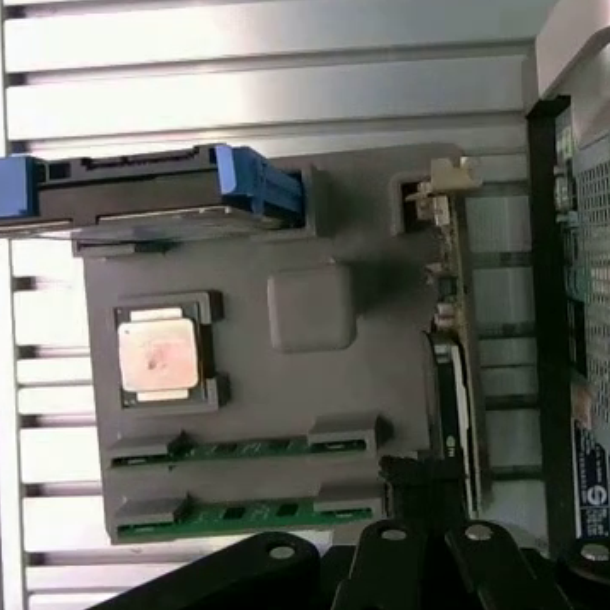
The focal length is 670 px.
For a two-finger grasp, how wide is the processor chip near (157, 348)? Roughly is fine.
About 42 mm
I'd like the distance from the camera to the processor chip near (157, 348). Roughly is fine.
About 361 mm
